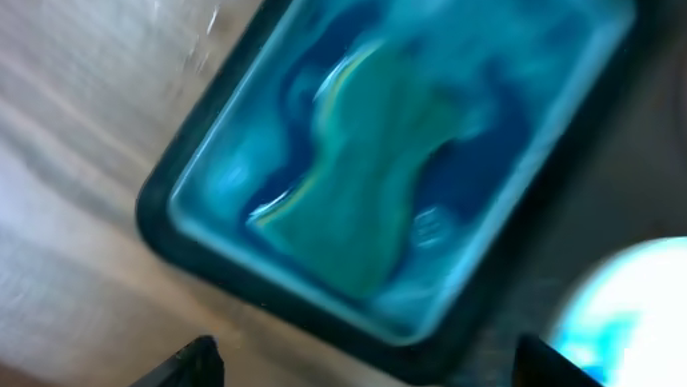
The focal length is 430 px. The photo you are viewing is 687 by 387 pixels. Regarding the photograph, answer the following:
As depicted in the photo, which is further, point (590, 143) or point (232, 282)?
point (590, 143)

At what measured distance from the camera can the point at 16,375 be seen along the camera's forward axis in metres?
0.229

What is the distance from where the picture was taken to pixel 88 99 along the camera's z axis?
22.0cm

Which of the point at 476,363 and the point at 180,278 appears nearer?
the point at 180,278

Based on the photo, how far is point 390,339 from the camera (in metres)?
0.264

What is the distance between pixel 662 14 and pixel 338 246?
263mm

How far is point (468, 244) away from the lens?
0.872 feet

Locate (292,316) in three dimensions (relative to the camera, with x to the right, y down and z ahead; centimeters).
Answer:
(-2.9, 7.2, 25.2)

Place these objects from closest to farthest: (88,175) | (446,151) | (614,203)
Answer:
(88,175)
(446,151)
(614,203)

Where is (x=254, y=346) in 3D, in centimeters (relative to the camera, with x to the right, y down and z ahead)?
(-5.1, 8.8, 25.1)

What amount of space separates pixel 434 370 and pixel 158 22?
255 millimetres

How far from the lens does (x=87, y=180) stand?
0.224 metres

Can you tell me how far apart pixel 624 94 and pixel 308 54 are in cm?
21.1

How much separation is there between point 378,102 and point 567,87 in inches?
4.93

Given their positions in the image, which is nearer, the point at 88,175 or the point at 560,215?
the point at 88,175

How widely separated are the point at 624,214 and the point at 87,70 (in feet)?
1.105

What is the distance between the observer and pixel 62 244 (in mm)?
225

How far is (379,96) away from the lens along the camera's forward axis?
0.797 ft

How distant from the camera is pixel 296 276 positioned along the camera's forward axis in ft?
0.812

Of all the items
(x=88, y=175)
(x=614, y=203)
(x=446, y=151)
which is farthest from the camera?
(x=614, y=203)

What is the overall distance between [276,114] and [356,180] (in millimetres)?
56

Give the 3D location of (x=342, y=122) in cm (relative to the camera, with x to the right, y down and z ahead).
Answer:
(0.0, -3.9, 24.2)

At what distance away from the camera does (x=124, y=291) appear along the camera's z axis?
234 mm
